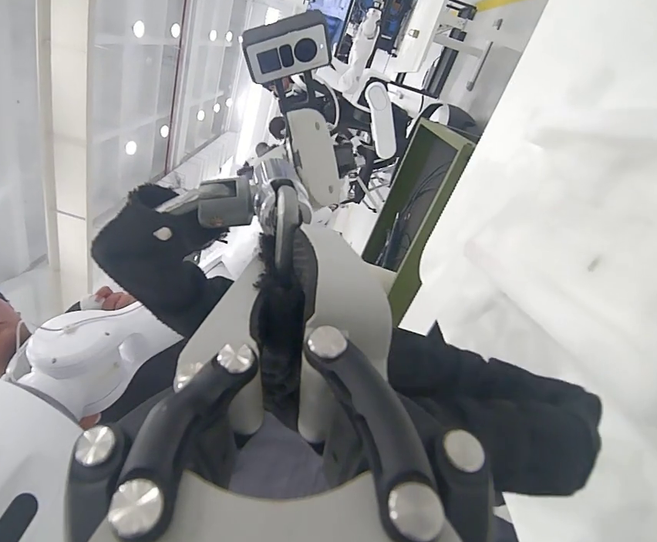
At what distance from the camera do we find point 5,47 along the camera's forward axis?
102.53 inches

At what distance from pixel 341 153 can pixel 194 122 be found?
20.840 feet

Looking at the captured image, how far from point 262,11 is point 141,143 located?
111.25 inches

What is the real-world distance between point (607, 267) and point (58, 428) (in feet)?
1.625

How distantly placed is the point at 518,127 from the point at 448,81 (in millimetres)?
2995

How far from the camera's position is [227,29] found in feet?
17.763

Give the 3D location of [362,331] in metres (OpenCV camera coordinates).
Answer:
(0.009, 0.016, 0.098)

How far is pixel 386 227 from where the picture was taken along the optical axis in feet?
3.360

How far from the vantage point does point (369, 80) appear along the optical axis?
229.4cm

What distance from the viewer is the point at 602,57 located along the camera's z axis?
1.206ft

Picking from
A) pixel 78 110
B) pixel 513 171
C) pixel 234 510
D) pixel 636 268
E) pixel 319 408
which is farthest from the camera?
pixel 78 110

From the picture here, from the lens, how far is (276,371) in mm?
119

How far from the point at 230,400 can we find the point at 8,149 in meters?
4.266

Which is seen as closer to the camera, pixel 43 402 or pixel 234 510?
pixel 234 510

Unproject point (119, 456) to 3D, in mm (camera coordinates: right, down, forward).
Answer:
(-40, 36, 66)

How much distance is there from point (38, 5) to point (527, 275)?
412.8 cm

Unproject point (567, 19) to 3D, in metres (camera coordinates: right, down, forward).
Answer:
(0.278, -0.292, 0.437)

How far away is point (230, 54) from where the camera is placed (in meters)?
5.605

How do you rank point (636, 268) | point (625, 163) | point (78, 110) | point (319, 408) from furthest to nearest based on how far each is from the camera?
1. point (78, 110)
2. point (625, 163)
3. point (636, 268)
4. point (319, 408)

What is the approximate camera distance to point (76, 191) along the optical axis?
3.544 meters

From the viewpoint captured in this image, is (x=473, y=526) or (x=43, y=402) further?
(x=43, y=402)

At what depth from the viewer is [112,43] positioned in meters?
3.751

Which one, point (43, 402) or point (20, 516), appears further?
point (43, 402)
